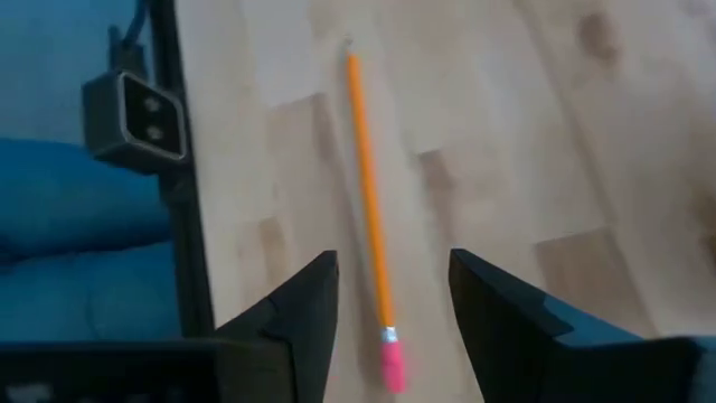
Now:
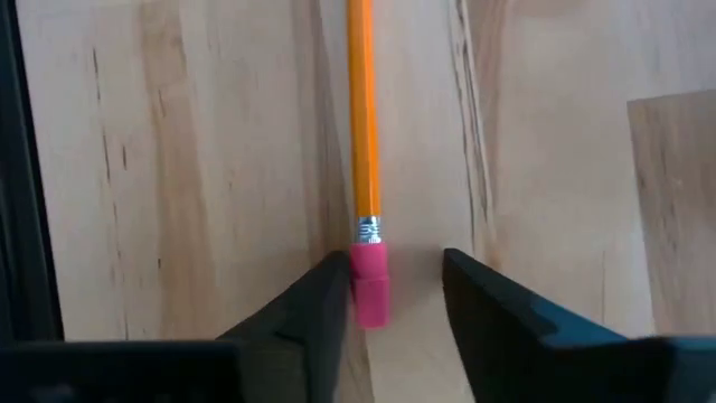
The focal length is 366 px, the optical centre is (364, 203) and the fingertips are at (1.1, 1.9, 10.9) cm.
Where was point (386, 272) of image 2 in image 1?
[402, 359]
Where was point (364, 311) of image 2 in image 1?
[391, 386]
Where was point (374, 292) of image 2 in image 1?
[396, 374]
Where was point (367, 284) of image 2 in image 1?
[392, 368]
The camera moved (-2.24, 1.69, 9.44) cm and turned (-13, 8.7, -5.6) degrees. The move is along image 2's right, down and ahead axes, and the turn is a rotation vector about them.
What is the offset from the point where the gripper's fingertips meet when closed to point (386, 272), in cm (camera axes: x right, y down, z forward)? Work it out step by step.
Same point in image 1: (402, 359)
Lens distortion: small
With the camera's turn undone = (402, 359) rotated by (13, -8.7, 5.6) degrees = (335, 268)
Shift in x = 335 - 386 = -51 px
Pixels from centre = 335 - 364 = -29 px
Depth = (focal length * move right - pixels from centre * move ahead) / shift = (366 * (-2.24) - (-29) * 9.44) / (-51) = (-819.84 - (-273.76)) / (-51) = -546.08 / (-51) = 10.7 cm
Right of the camera = (x - centre x) * depth / focal length = (386 - 364) * 10.7 / 366 = 0.6 cm
Down from the camera = (y - centre y) * depth / focal length = (272 - 203) * 10.7 / 366 = 2.0 cm
From the fingertips = (right, down, depth) - fingertips = (0.6, 2.0, 10.7) - (1.1, 1.9, 10.9) = (-0.5, 0.1, -0.2) cm
Between the fingers? yes
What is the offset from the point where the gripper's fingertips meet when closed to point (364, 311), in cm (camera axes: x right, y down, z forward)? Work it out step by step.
Same point in image 1: (391, 386)
Lens distortion: small
With the camera's turn undone = (391, 386) rotated by (13, -8.7, 5.6) degrees = (322, 291)
Shift in x = 322 - 364 = -42 px
Pixels from centre = 322 - 364 = -42 px
Depth = (focal length * move right - pixels from centre * move ahead) / shift = (366 * (-2.24) - (-42) * 9.44) / (-42) = (-819.84 - (-396.48)) / (-42) = -423.36 / (-42) = 10.1 cm
Right of the camera = (x - centre x) * depth / focal length = (364 - 364) * 10.1 / 366 = 0.0 cm
Down from the camera = (y - centre y) * depth / focal length = (311 - 203) * 10.1 / 366 = 3.0 cm
From the fingertips = (right, down, depth) - fingertips = (0.0, 3.0, 10.1) - (1.1, 1.9, 10.9) = (-1.1, 1.1, -0.8) cm
Between the fingers? yes
